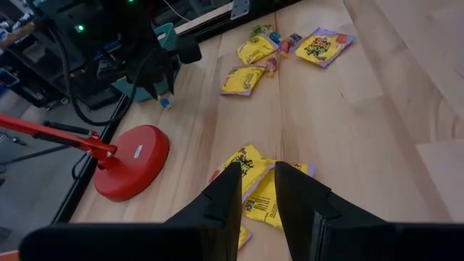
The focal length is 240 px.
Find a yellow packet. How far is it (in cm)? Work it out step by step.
Pixel: (259, 46)
Edge pixels: (239, 57), (270, 40)
Size in the image = √((270 − 239)² + (57 − 40)²) = 35 px
Physical size ≈ 7.2 cm
Depth = focal length × physical size ÷ size in the image = 240 × 7.2 ÷ 35 = 49.4 cm
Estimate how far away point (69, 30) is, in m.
0.291
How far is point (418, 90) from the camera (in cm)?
27.7
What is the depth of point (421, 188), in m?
0.215
